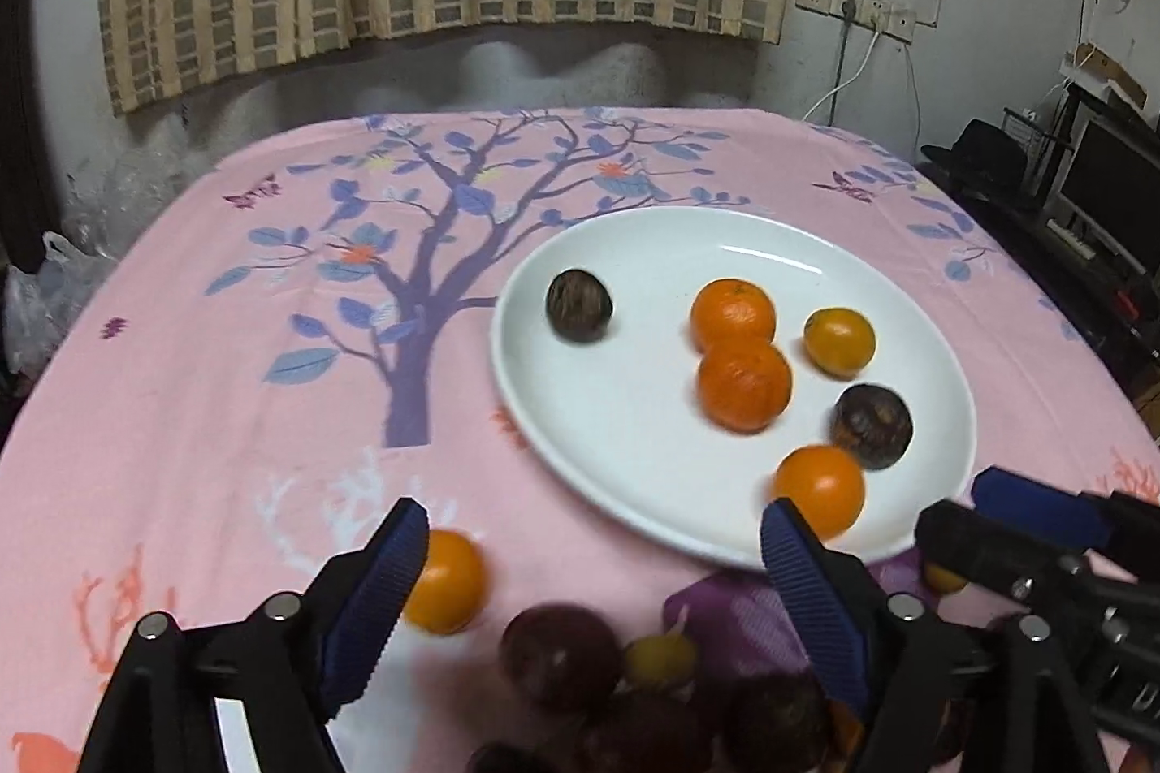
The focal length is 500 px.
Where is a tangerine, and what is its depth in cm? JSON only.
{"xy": [742, 382], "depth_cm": 20.8}
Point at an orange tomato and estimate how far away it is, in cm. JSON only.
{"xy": [824, 481], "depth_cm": 16.7}
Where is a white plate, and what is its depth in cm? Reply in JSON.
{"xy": [607, 411], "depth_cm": 23.3}
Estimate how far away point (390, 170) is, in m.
0.41
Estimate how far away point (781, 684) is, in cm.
13.4
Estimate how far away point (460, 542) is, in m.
0.16
